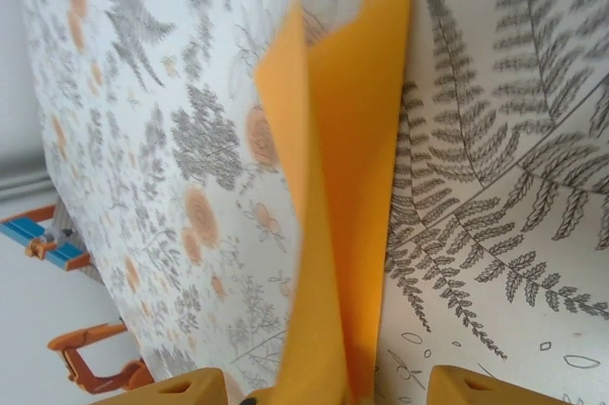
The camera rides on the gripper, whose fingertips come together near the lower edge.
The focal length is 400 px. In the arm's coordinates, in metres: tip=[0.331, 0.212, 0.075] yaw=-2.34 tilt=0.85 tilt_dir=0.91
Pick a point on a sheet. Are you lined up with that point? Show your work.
Sheet: at (517, 267)
Spot straight below the gripper: (467, 284)
Gap right in the picture ≈ 0.013 m
Gap up in the picture ≈ 0.013 m
Picture right, in the arm's axes = (cos(yaw), sin(yaw)) = (cos(-2.34), sin(-2.34)) = (-0.696, -0.718)
Picture up, in the arm's axes = (-sin(yaw), cos(yaw)) = (0.718, -0.696)
Move = gap right × picture right + gap up × picture up = 0.013 × (-0.696, -0.718) + 0.013 × (0.718, -0.696) = (0.000, -0.018) m
New position = tip + move = (0.331, 0.212) + (0.000, -0.018) = (0.331, 0.194) m
Length of the move = √(0.000² + (-0.018)²) = 0.018 m
Lined up (within 0.02 m)? 0.018 < 0.02, so yes
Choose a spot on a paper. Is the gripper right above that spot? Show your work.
Paper: at (334, 120)
Spot straight below the gripper: (467, 284)
Gap right in the picture ≈ -0.049 m
Gap up in the picture ≈ 0.044 m
Picture right, in the arm's axes = (cos(yaw), sin(yaw)) = (cos(-2.34), sin(-2.34)) = (-0.696, -0.718)
Picture up, in the arm's axes = (-sin(yaw), cos(yaw)) = (0.718, -0.696)
Move = gap right × picture right + gap up × picture up = -0.049 × (-0.696, -0.718) + 0.044 × (0.718, -0.696) = (0.066, 0.005) m
New position = tip + move = (0.331, 0.212) + (0.066, 0.005) = (0.397, 0.217) m
Length of the move = √(0.066² + 0.005²) = 0.066 m
Lined up (within 0.02 m)? 0.066 ≥ 0.02, so no
